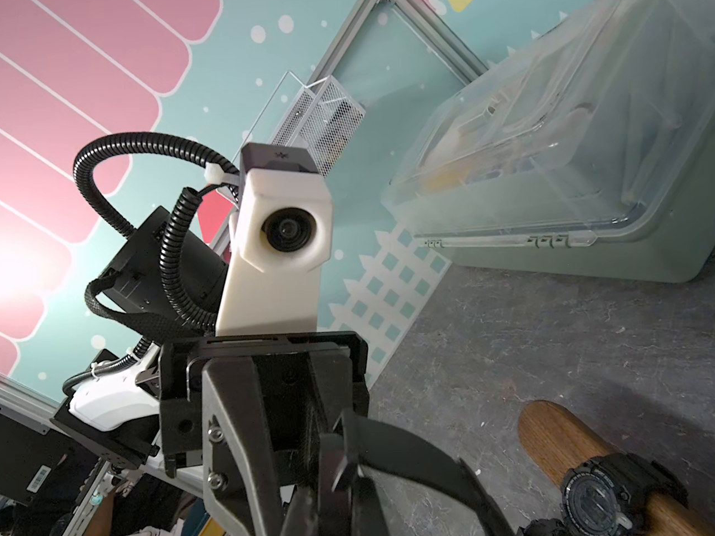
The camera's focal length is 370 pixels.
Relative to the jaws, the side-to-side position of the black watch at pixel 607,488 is 18.7 cm to the right.
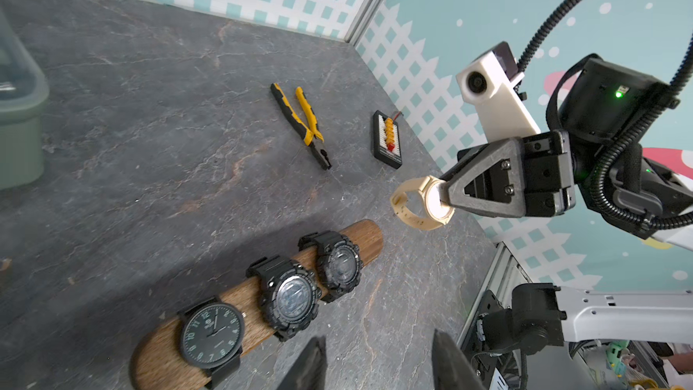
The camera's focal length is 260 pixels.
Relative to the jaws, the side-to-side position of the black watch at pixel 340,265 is 3.9 cm to the left.
